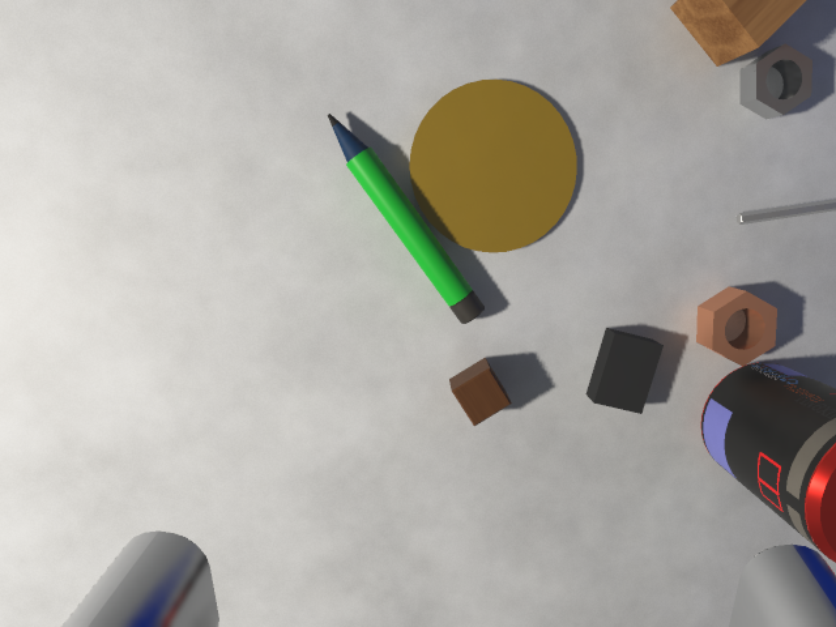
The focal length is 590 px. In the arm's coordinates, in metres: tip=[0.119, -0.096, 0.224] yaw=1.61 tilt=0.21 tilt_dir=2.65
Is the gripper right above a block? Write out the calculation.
Block: at (480, 392)
Where the gripper would land: (433, 312)
Offset right in the picture ≈ 0.025 m
Offset up in the picture ≈ -0.041 m
Picture right, in the arm's axes = (cos(yaw), sin(yaw)) = (cos(1.61), sin(1.61)) = (-0.039, 0.999)
Picture up, in the arm's axes = (-sin(yaw), cos(yaw)) = (-0.999, -0.039)
Move = offset right × picture right + offset up × picture up = 0.025 × (-0.039, 0.999) + (-0.041) × (-0.999, -0.039) = (0.040, 0.027) m
New position = tip + move = (0.119, -0.096) + (0.040, 0.027) = (0.159, -0.069) m
Length of the move = √(0.040² + 0.027²) = 0.048 m
Lined up (within 0.02 m)? 0.048 ≥ 0.02, so no
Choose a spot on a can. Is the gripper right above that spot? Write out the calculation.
Can: at (831, 464)
Where the gripper would land: (433, 312)
Offset right in the picture ≈ 0.173 m
Offset up in the picture ≈ -0.049 m
Picture right, in the arm's axes = (cos(yaw), sin(yaw)) = (cos(1.61), sin(1.61)) = (-0.039, 0.999)
Picture up, in the arm's axes = (-sin(yaw), cos(yaw)) = (-0.999, -0.039)
Move = offset right × picture right + offset up × picture up = 0.173 × (-0.039, 0.999) + (-0.049) × (-0.999, -0.039) = (0.042, 0.175) m
New position = tip + move = (0.119, -0.096) + (0.042, 0.175) = (0.161, 0.079) m
Length of the move = √(0.042² + 0.175²) = 0.180 m
Lined up (within 0.02 m)? 0.180 ≥ 0.02, so no
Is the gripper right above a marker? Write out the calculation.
Marker: at (408, 225)
Where the gripper would land: (433, 312)
Offset right in the picture ≈ -0.014 m
Offset up in the picture ≈ 0.050 m
Picture right, in the arm's axes = (cos(yaw), sin(yaw)) = (cos(1.61), sin(1.61)) = (-0.039, 0.999)
Picture up, in the arm's axes = (-sin(yaw), cos(yaw)) = (-0.999, -0.039)
Move = offset right × picture right + offset up × picture up = -0.014 × (-0.039, 0.999) + 0.050 × (-0.999, -0.039) = (-0.049, -0.016) m
New position = tip + move = (0.119, -0.096) + (-0.049, -0.016) = (0.070, -0.112) m
Length of the move = √((-0.049)² + (-0.016)²) = 0.052 m
Lined up (within 0.02 m)? 0.052 ≥ 0.02, so no
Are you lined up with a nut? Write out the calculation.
Nut: at (753, 331)
Where the gripper would land: (433, 312)
Offset right in the picture ≈ 0.190 m
Offset up in the picture ≈ -0.009 m
Picture right, in the arm's axes = (cos(yaw), sin(yaw)) = (cos(1.61), sin(1.61)) = (-0.039, 0.999)
Picture up, in the arm's axes = (-sin(yaw), cos(yaw)) = (-0.999, -0.039)
Move = offset right × picture right + offset up × picture up = 0.190 × (-0.039, 0.999) + (-0.009) × (-0.999, -0.039) = (0.002, 0.190) m
New position = tip + move = (0.119, -0.096) + (0.002, 0.190) = (0.121, 0.094) m
Length of the move = √(0.002² + 0.190²) = 0.190 m
Lined up (within 0.02 m)? 0.190 ≥ 0.02, so no
